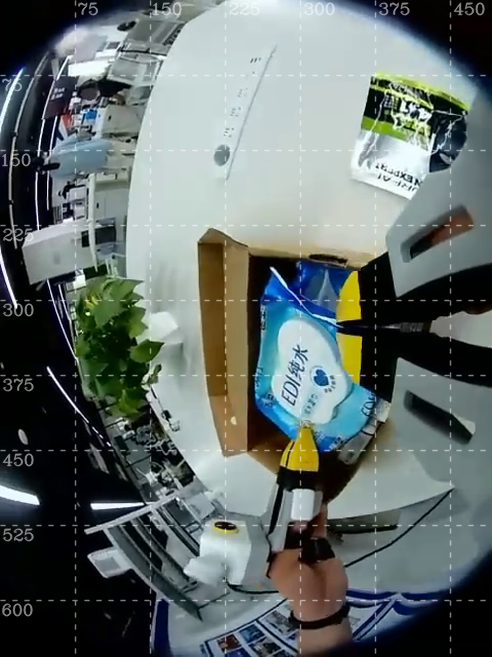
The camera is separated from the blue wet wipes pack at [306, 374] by 15.8 cm.
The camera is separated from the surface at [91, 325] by 40.8 cm.
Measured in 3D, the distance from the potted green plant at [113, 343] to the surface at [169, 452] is 537.3 cm.
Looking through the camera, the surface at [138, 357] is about 40.5 cm away.
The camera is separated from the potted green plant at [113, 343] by 41.8 cm.
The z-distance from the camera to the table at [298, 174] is 20.2 cm.
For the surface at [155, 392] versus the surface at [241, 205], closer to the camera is the surface at [241, 205].
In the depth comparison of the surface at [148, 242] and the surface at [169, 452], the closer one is the surface at [148, 242].
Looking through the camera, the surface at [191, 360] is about 57.8 cm away.
